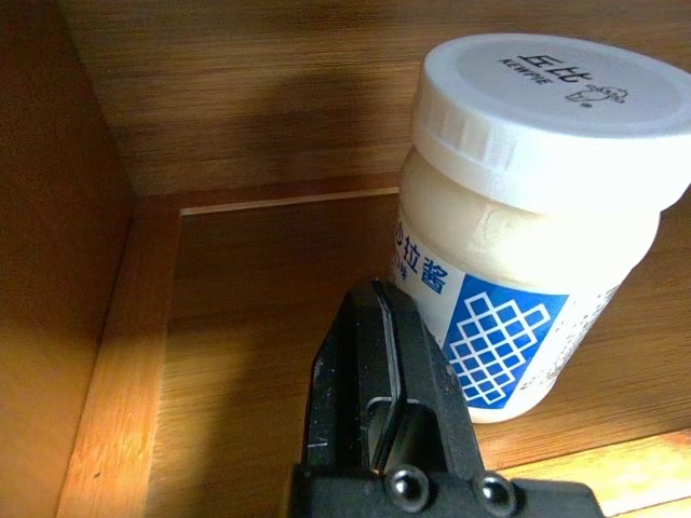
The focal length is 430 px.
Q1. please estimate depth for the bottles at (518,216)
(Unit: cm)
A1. 7.8 cm

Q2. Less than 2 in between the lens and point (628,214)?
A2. no

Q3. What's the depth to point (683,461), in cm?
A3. 12.8 cm

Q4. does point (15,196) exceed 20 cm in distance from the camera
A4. no

